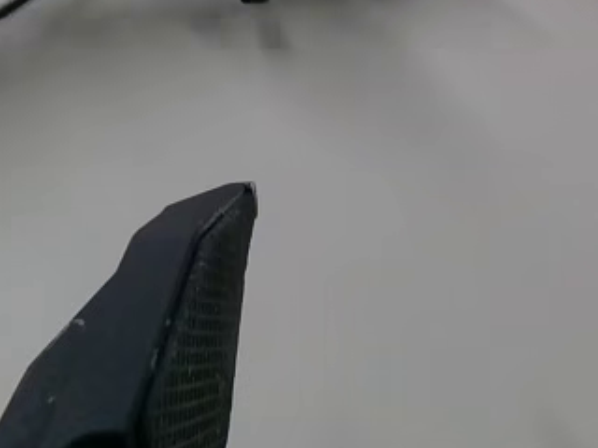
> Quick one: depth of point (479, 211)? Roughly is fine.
11 inches.
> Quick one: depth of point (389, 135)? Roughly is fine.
12 inches.
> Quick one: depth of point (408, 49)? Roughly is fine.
13 inches.
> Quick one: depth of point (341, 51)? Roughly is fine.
13 inches.
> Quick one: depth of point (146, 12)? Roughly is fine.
13 inches.
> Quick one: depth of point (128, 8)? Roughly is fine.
13 inches.
